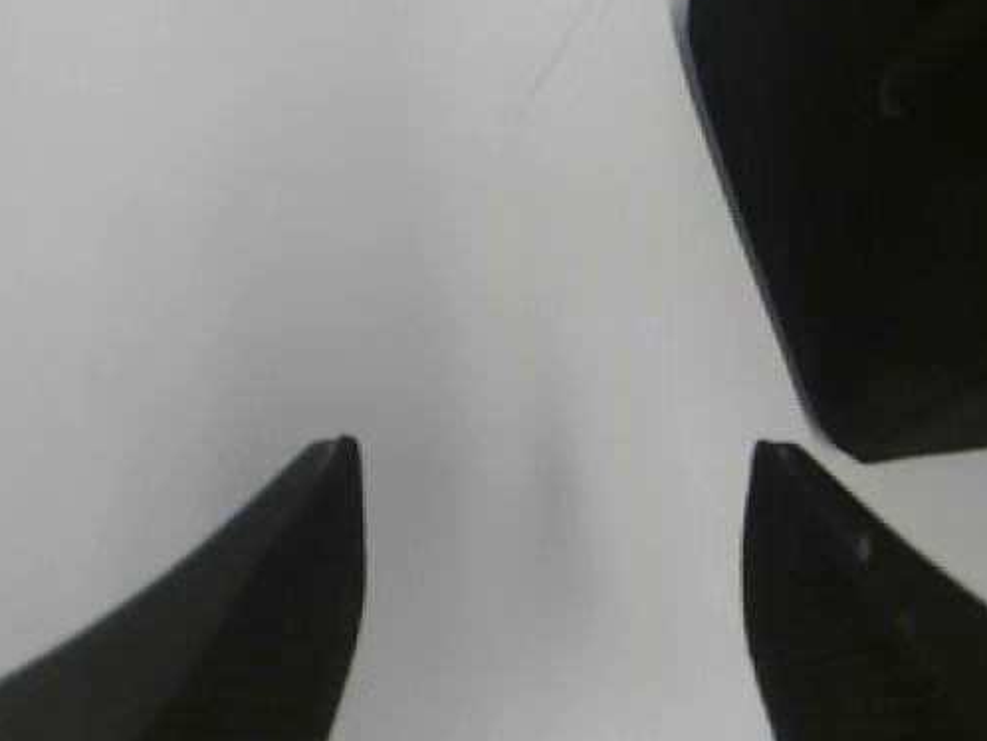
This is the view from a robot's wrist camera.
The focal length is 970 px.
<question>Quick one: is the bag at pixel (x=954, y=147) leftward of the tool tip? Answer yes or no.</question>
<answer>no</answer>
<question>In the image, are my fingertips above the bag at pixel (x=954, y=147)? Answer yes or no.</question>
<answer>no</answer>
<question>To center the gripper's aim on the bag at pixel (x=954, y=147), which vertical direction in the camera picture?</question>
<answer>up</answer>
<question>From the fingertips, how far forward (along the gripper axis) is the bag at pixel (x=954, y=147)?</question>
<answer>9.1 cm</answer>
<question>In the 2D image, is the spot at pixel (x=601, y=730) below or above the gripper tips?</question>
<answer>below</answer>
